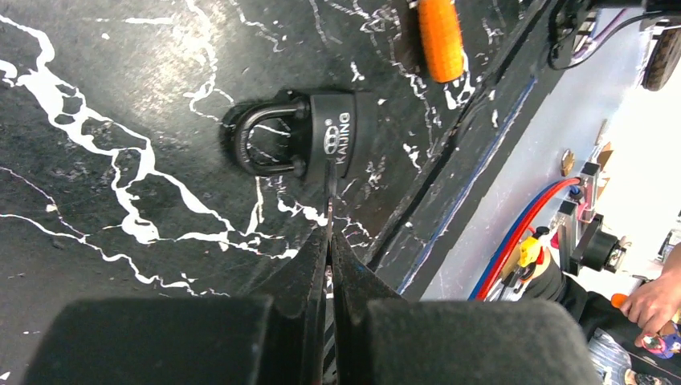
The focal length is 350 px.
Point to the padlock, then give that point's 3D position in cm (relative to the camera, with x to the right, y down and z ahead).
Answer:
(309, 144), at (-1.4, -2.9, 19.7)

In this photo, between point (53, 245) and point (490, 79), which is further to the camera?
point (490, 79)

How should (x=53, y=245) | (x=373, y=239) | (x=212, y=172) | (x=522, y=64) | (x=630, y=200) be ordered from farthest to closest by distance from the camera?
(x=630, y=200)
(x=522, y=64)
(x=373, y=239)
(x=212, y=172)
(x=53, y=245)

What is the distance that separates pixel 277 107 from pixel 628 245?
1.117m

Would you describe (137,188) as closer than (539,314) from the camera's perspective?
No

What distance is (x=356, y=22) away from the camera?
217mm

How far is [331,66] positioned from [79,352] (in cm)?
20.9

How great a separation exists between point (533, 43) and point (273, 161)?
363 millimetres

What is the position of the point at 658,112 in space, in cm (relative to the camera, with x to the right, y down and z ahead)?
(199.8, -51.2, 211.0)

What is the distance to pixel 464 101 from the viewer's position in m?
0.337

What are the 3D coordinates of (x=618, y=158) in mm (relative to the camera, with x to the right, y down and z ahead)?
(1785, -235, 2150)

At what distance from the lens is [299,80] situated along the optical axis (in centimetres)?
20.4

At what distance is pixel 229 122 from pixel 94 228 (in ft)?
0.267

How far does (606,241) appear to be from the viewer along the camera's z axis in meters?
0.931

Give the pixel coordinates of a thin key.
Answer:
[329, 193]

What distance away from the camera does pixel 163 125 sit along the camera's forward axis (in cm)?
16.3

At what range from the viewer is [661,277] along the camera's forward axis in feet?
2.815

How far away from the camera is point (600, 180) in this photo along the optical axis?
2.691 ft

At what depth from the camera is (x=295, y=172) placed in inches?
8.11
